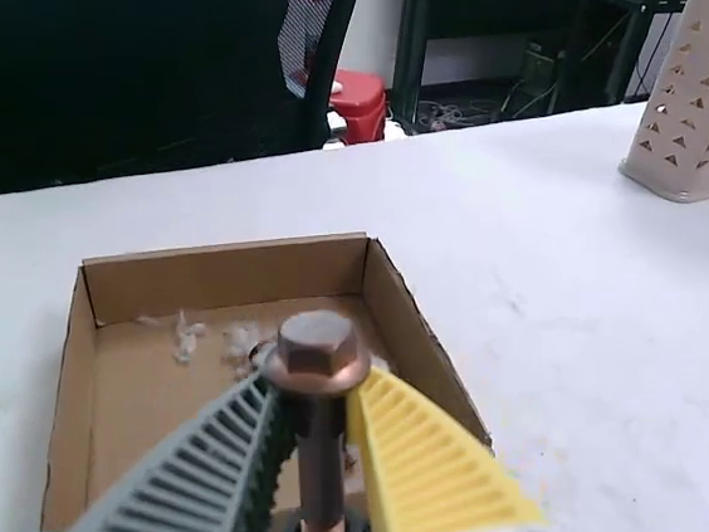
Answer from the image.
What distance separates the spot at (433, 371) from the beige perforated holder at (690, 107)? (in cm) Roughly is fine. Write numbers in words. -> Thirty-one centimetres
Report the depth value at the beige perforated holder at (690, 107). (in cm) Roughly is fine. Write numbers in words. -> Forty-two centimetres
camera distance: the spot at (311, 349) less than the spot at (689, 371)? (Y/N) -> Y
